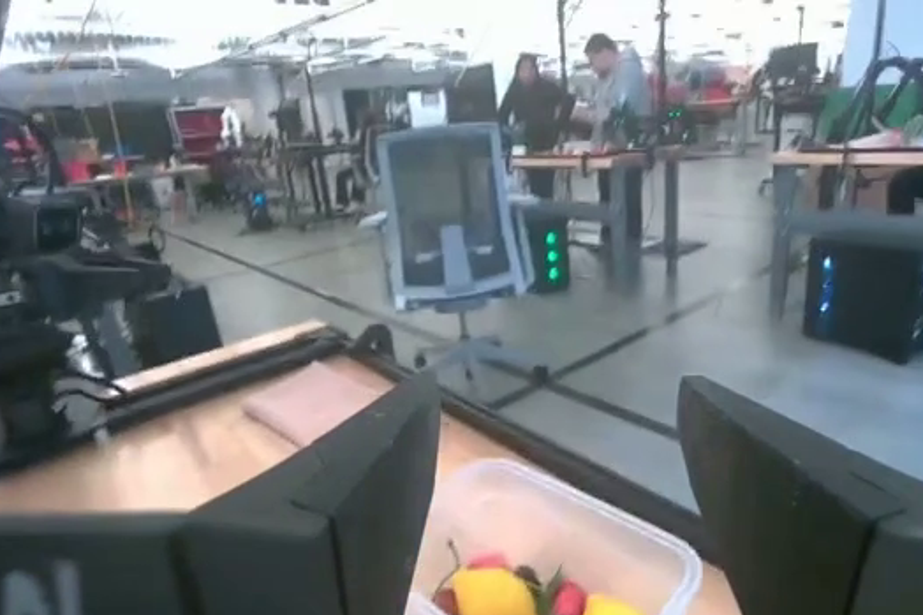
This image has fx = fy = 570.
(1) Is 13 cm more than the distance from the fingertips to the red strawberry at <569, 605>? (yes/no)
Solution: no
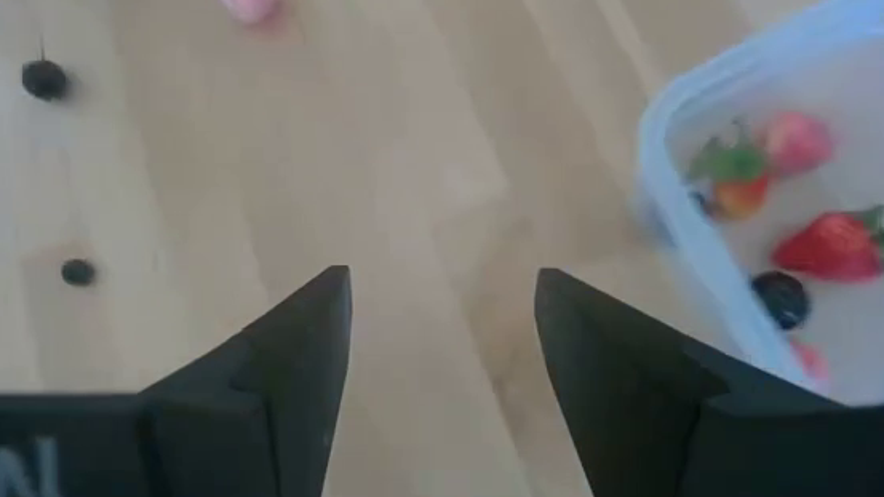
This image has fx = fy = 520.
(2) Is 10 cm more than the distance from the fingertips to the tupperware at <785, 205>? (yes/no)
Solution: no
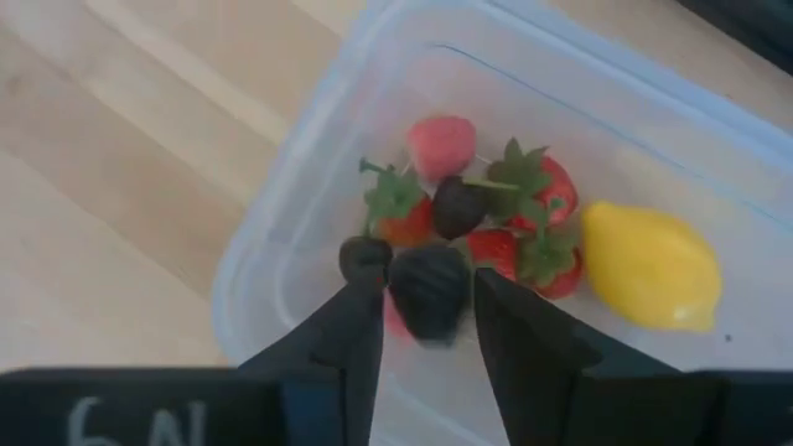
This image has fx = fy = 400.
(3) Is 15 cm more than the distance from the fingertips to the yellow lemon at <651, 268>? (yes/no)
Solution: yes
